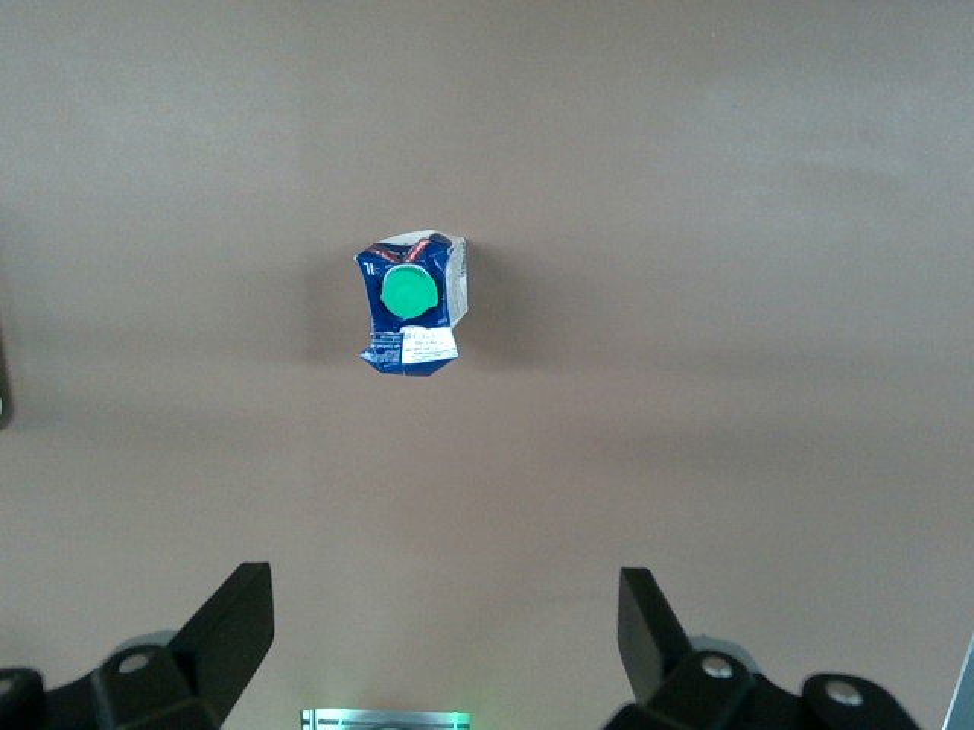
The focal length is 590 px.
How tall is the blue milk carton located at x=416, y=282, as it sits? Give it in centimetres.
19.6 cm.
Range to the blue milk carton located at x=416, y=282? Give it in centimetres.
36.0 cm.
